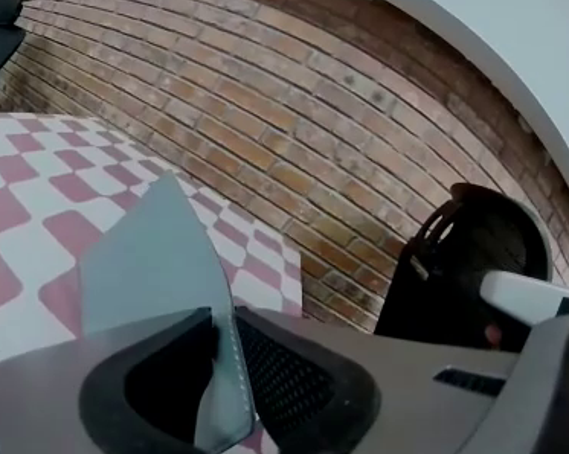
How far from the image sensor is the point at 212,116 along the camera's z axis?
56.2 cm

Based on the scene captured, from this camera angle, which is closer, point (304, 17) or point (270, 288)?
point (270, 288)

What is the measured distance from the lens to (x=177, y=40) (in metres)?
0.482

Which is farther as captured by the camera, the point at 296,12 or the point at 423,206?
the point at 423,206

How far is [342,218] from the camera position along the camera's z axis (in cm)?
64.9

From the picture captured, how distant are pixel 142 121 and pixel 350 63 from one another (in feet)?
2.031

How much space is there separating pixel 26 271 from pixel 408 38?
874 millimetres

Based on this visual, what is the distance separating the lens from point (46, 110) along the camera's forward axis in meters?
0.530

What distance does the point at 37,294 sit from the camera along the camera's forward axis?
0.449ft

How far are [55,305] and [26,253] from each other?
0.245 feet

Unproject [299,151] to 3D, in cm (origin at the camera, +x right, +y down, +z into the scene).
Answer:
(4.5, -19.5, 59.2)

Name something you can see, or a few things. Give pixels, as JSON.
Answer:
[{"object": "thin grey board", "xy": [153, 259]}]

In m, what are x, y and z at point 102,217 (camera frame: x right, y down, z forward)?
(-0.270, -0.008, 0.277)

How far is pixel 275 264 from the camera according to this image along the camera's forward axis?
50.6 cm

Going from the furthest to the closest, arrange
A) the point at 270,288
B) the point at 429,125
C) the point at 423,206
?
the point at 423,206 → the point at 429,125 → the point at 270,288

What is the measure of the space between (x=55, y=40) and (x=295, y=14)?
0.951 metres

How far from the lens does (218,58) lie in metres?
0.507

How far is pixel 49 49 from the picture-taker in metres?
0.441
